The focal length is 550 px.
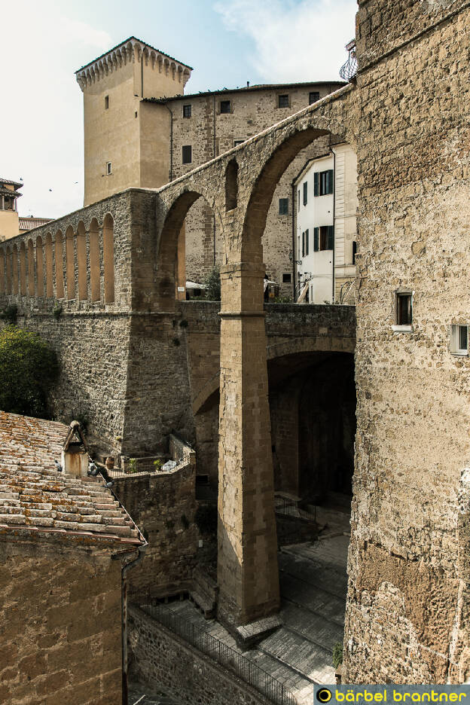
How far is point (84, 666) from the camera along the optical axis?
522 centimetres

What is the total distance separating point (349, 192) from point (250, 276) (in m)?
13.0

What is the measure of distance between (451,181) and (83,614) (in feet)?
21.2

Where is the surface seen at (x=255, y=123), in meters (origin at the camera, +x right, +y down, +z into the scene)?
(1.14, -12.60, 30.05)

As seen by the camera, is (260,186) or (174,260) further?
(174,260)

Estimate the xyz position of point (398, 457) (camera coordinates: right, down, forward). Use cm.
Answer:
(233, 149, 775)

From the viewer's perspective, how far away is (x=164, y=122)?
31.2 metres

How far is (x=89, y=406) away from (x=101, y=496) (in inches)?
478

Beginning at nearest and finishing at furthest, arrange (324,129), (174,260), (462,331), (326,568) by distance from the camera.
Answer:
(462,331) < (324,129) < (326,568) < (174,260)

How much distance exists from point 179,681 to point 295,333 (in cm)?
913

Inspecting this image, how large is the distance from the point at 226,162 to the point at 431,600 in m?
9.66

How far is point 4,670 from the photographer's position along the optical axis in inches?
190

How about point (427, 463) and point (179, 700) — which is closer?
point (427, 463)

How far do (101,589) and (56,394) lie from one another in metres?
16.9

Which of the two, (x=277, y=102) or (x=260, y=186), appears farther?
(x=277, y=102)

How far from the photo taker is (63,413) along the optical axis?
2030 cm

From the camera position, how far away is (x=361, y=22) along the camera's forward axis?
8023 millimetres

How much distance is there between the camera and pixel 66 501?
616 centimetres

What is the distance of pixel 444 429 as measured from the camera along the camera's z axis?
7074mm

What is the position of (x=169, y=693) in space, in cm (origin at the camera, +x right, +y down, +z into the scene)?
(-147, 759, 1214)

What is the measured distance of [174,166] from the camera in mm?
31484

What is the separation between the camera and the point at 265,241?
30.8 m

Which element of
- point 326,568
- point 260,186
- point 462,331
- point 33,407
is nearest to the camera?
point 462,331
